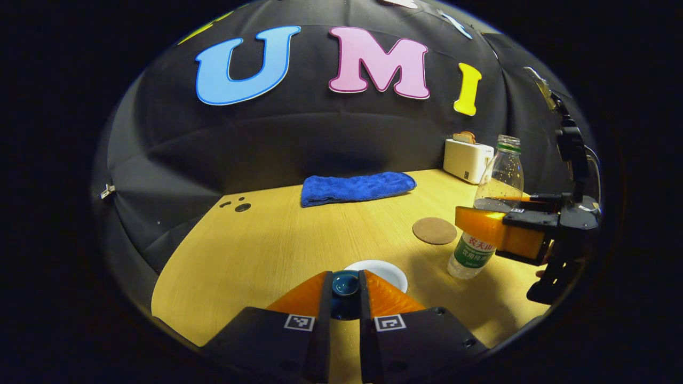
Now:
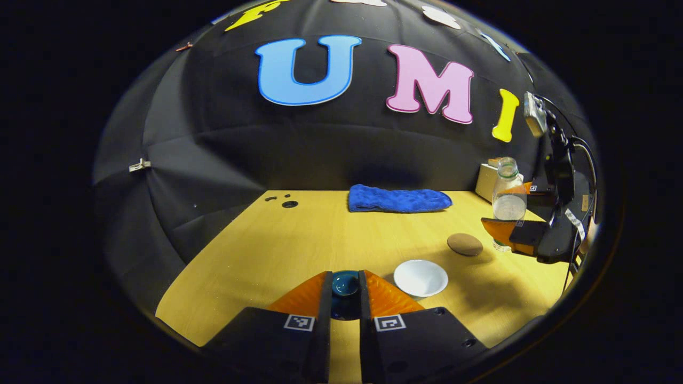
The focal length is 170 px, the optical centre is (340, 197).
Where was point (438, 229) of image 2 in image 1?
[402, 215]
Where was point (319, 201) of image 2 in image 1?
[272, 200]
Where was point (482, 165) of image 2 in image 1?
[447, 141]
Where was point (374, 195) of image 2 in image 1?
[329, 185]
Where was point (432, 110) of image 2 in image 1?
[382, 87]
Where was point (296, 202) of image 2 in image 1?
[249, 205]
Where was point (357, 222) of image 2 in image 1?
[311, 217]
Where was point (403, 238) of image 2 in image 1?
[361, 229]
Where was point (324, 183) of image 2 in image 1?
[277, 180]
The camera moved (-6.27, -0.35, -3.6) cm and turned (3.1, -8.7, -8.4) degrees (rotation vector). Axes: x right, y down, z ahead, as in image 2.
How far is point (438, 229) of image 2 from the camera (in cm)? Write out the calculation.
Same point in image 1: (402, 215)
Lens distortion: too large to triangulate
Depth by eye ≈ 37.9 cm
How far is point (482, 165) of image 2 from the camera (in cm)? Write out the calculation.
Same point in image 1: (447, 141)
Lens distortion: too large to triangulate
Depth by eye ≈ 52.4 cm
